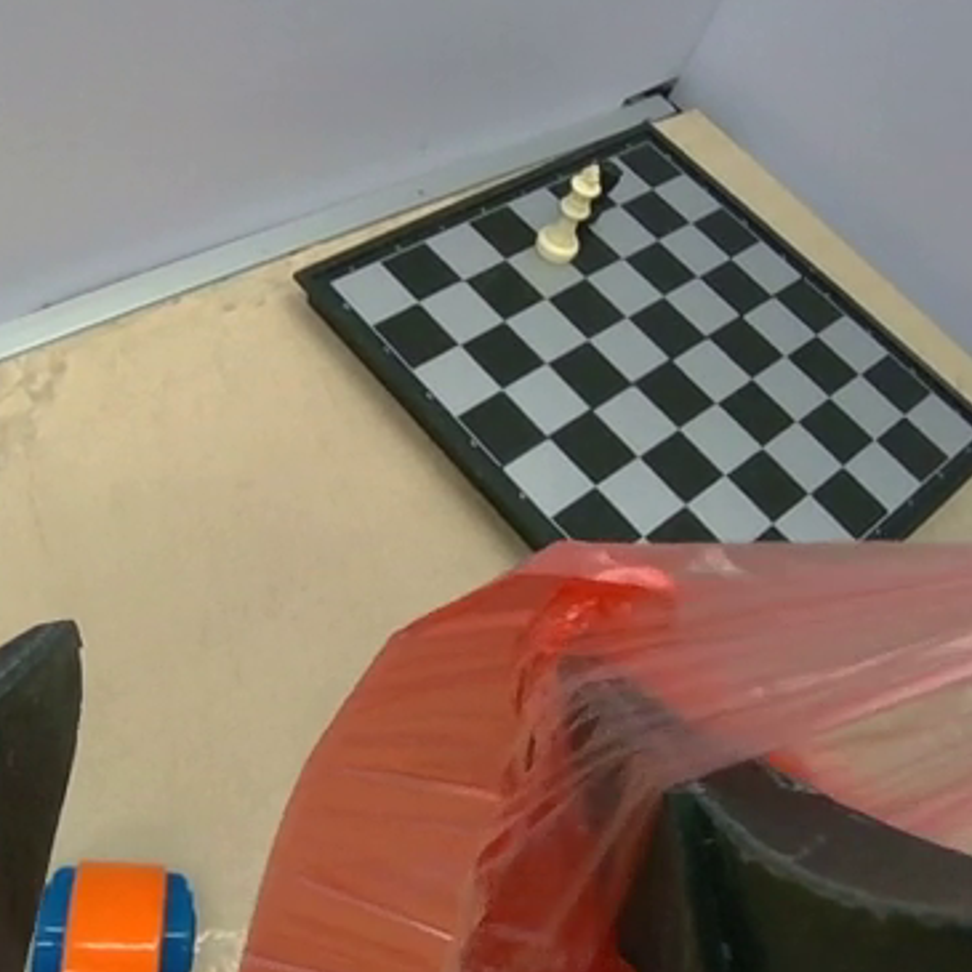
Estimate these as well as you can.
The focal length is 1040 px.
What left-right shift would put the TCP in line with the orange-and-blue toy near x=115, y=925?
For the orange-and-blue toy near x=115, y=925: 74 millimeters left.
